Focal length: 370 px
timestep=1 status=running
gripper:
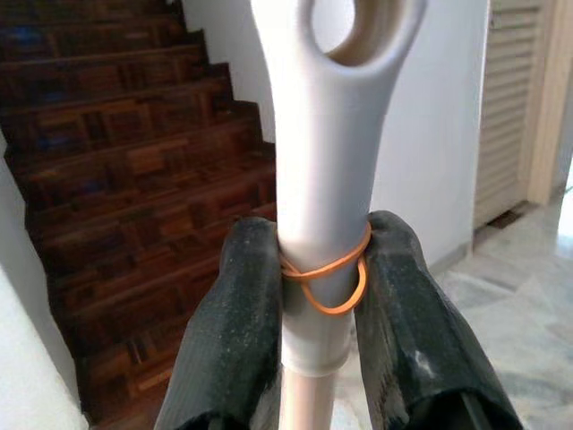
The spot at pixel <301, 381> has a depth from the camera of 11 centimeters.
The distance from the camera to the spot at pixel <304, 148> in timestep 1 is 7 centimeters.
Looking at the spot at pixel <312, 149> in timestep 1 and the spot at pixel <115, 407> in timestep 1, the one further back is the spot at pixel <115, 407> in timestep 1.
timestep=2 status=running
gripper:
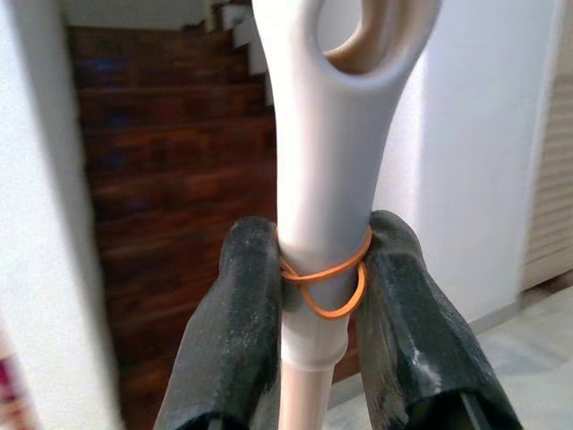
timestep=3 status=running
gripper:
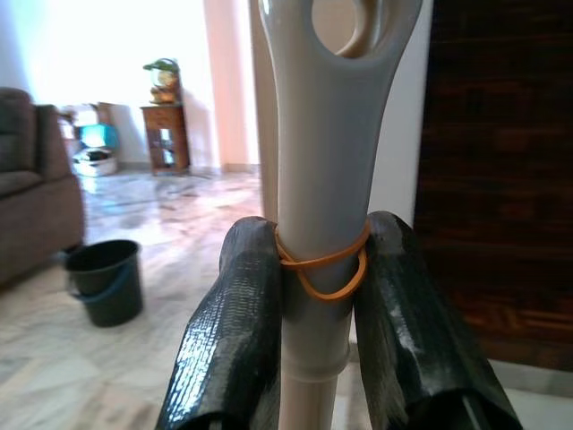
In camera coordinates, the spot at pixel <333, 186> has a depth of 7 centimeters.
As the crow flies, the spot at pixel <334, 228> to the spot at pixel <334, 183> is 1 centimeter.
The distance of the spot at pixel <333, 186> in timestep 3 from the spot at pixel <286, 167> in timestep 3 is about 1 centimeter.
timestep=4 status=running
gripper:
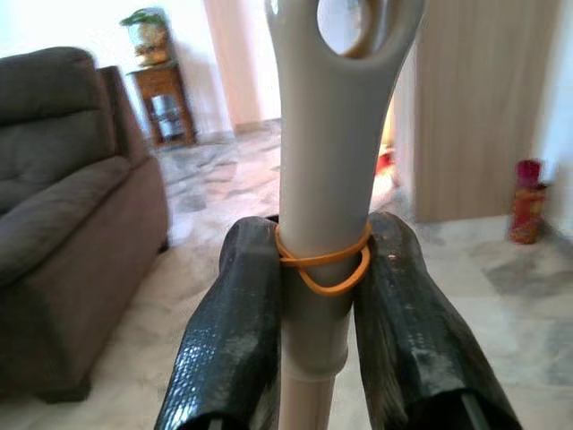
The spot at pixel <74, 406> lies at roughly 105 centimeters from the camera.
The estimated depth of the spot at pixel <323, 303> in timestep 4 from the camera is 8 centimeters.
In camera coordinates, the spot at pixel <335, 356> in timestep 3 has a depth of 10 centimeters.
